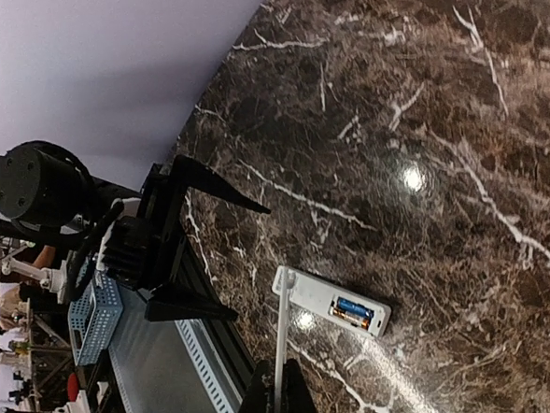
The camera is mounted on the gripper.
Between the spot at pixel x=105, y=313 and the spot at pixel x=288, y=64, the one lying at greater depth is the spot at pixel x=105, y=313.
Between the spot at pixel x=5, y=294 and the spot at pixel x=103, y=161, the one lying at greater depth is the spot at pixel x=5, y=294.
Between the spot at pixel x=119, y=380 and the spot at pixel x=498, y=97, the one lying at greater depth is the spot at pixel x=119, y=380.
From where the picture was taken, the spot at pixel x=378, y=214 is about 33.4 cm away.
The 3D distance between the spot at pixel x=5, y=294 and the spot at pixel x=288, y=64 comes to 372.2 cm.
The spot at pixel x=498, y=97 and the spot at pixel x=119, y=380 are 95.4 cm apart.
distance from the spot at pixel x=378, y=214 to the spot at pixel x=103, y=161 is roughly 65.4 cm
